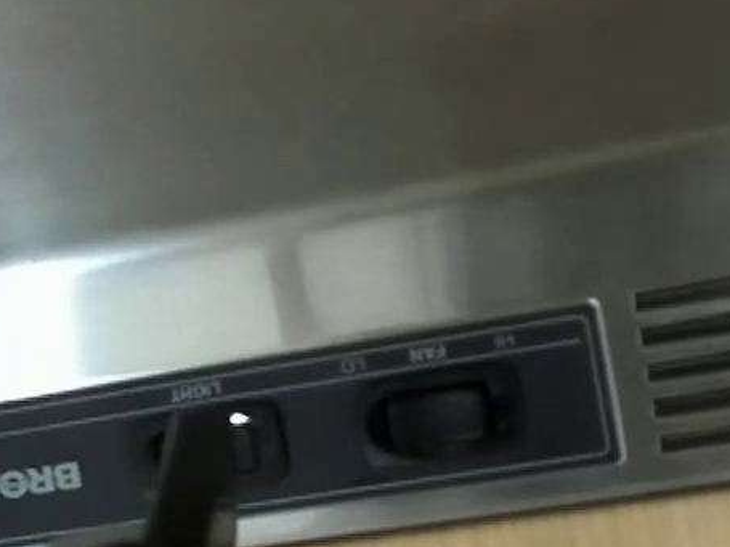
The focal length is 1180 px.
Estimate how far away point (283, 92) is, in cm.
18.6
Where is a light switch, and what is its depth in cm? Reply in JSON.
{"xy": [260, 441], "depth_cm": 22.9}
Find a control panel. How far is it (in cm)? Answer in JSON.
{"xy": [331, 441], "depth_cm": 22.6}
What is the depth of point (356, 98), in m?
0.190
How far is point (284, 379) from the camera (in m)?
0.227
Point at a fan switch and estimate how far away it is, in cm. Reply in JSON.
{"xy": [440, 417], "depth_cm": 21.7}
